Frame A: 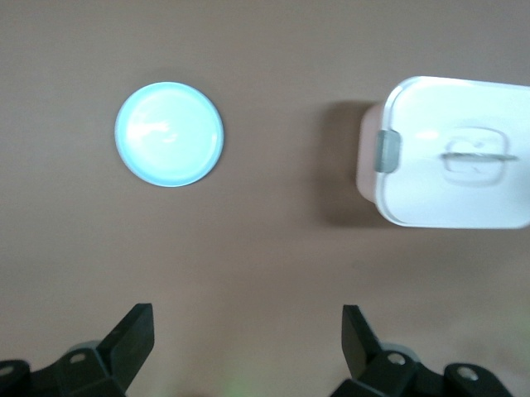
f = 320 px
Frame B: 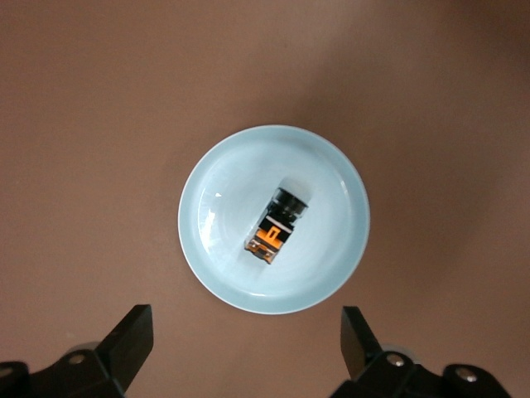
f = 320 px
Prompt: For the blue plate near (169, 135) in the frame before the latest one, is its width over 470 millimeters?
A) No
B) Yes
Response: A)

